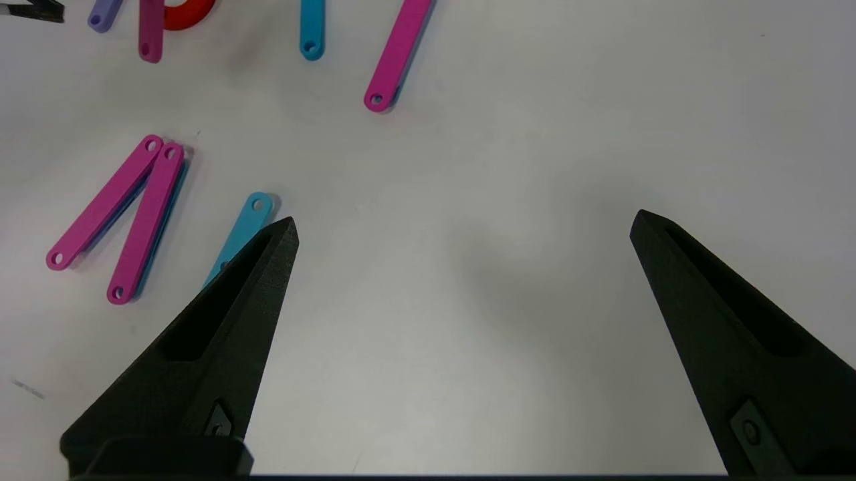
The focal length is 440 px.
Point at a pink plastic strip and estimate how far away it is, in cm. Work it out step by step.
Position in the image: (93, 219)
Endpoints: (52, 269), (160, 138)
Size in the image = sqrt((160 - 52)^2 + (269 - 138)^2) = 170 px
Actual size: about 13.0 cm
Depth = focal length * actual size / size in the image = 440 * 13.0 / 170 = 33.6 cm
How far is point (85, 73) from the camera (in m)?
0.382
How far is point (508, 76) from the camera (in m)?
0.322
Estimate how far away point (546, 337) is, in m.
0.279
